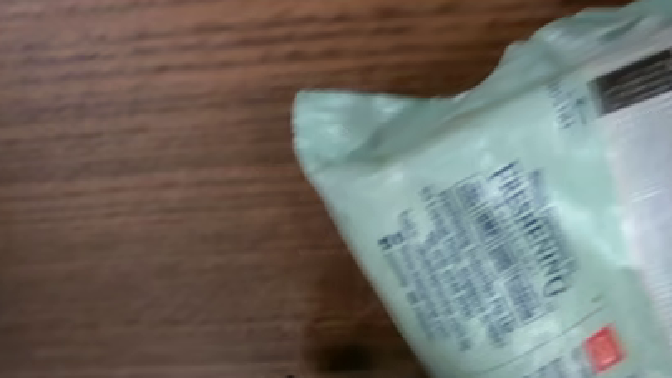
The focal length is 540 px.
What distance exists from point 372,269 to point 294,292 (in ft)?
0.095

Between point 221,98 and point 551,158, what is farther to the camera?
point 221,98

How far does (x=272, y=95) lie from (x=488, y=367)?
0.057 meters

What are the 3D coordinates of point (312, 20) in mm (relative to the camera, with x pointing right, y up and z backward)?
(-4, 29, -93)

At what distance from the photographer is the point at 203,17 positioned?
95 millimetres

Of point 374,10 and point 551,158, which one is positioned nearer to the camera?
point 551,158

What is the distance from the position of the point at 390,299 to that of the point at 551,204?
0.026 m

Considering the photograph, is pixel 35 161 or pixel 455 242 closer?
pixel 455 242

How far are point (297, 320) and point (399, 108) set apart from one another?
4.7cm

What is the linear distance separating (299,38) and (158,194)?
0.128 ft

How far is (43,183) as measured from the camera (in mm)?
104

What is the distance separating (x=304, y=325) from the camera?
4.12 inches

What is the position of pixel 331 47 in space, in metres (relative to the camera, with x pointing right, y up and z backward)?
(-0.001, 0.024, -0.094)

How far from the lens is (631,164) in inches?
2.72

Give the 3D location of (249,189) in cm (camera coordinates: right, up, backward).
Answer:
(-1.6, 0.0, -10.0)

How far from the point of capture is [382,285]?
0.079 meters

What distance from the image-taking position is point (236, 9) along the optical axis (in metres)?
0.094

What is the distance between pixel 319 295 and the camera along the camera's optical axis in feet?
0.338

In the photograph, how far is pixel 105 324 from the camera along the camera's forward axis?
10.9 cm

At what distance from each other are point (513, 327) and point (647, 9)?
5.1 centimetres

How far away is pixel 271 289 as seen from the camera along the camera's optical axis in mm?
104
